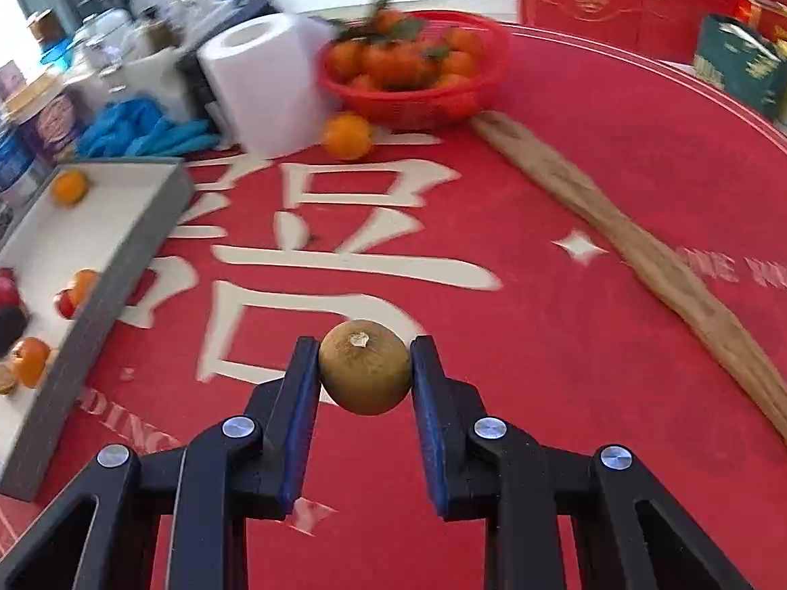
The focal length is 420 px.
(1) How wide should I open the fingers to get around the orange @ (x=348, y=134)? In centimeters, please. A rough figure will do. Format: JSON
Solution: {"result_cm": 3}
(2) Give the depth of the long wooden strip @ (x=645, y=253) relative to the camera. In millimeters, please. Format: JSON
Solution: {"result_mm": 199}
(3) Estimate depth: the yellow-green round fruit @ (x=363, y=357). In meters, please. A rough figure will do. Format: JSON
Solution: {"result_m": 0.10}
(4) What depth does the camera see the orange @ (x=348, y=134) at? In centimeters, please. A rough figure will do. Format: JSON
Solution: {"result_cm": 29}
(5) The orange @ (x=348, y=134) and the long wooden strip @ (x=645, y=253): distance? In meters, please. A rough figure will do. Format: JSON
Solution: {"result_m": 0.21}
